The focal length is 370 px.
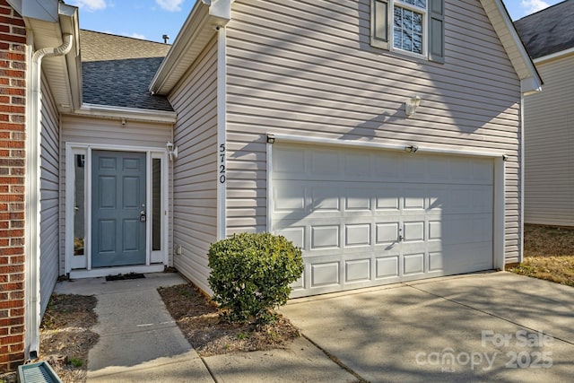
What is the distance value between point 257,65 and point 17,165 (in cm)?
287

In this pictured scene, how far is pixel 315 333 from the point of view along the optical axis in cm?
388

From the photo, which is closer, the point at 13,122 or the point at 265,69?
the point at 13,122

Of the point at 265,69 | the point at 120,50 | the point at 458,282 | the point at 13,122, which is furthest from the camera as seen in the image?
the point at 120,50

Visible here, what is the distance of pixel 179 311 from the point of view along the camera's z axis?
14.7 feet

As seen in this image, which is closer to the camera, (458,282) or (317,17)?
(317,17)

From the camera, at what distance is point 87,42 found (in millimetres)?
8922

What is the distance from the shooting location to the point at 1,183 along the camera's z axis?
2922 mm

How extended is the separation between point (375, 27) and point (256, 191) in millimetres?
3157

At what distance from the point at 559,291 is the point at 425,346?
337 cm

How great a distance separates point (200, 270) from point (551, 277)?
583cm

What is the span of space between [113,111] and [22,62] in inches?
129

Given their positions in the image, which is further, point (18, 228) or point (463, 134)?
point (463, 134)

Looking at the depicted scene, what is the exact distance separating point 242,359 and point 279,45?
3772mm

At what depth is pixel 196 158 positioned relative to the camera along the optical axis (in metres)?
5.51

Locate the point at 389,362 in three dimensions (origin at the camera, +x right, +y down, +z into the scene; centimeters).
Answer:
(92, 153, 328)

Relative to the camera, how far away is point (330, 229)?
5.24 m

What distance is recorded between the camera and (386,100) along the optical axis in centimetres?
566

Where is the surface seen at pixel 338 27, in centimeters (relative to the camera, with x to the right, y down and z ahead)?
(74, -235, 524)

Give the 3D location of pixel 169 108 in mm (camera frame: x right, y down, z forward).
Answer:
(-2202, -1558, 6836)

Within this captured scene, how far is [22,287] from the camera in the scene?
297 cm

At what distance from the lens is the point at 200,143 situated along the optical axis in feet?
17.5

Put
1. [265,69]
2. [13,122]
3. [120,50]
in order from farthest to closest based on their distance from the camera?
1. [120,50]
2. [265,69]
3. [13,122]
